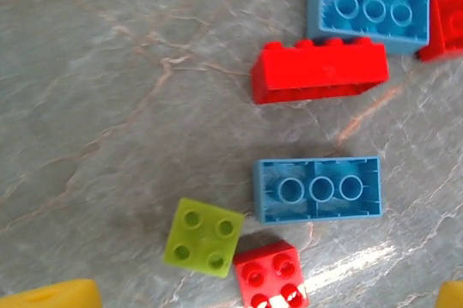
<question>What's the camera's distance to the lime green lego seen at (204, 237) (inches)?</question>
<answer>approximately 6.2 inches</answer>
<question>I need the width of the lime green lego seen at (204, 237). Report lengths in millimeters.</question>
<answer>approximately 31 millimeters</answer>
